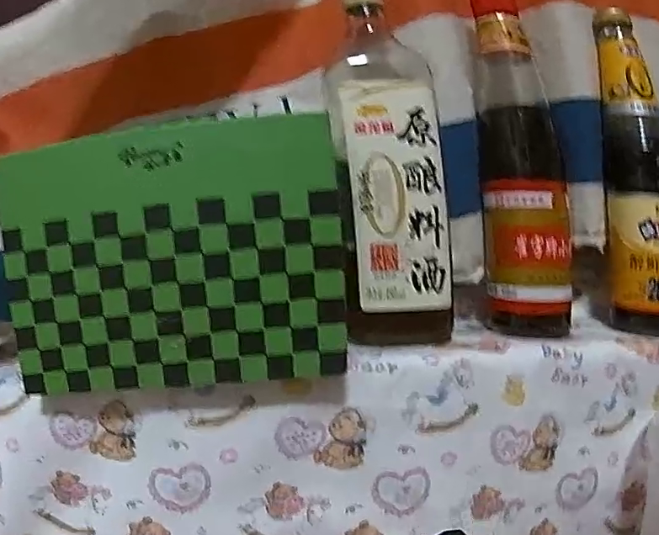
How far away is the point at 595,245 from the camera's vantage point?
0.36 metres

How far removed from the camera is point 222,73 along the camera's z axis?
369 mm

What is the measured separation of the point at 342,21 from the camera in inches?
15.12

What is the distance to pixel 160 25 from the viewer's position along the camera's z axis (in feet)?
1.01

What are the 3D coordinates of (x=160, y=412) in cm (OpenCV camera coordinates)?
(-9.2, 7.9, 26.4)

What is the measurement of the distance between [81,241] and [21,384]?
103mm

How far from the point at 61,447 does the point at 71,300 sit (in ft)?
0.31

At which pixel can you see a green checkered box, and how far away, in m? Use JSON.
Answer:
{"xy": [173, 267], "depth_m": 0.241}

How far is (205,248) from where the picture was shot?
0.24 metres

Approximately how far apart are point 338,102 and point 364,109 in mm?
16

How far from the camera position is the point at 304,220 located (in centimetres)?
24.8

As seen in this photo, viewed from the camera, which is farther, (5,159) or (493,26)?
(493,26)

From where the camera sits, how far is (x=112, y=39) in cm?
29.4

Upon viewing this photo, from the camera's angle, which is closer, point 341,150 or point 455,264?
point 341,150

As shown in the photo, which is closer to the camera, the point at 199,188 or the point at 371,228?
the point at 199,188

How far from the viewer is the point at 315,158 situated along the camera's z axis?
0.810ft

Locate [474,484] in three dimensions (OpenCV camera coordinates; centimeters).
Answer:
(9.5, 12.7, 29.3)

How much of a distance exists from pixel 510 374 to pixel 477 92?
190 millimetres
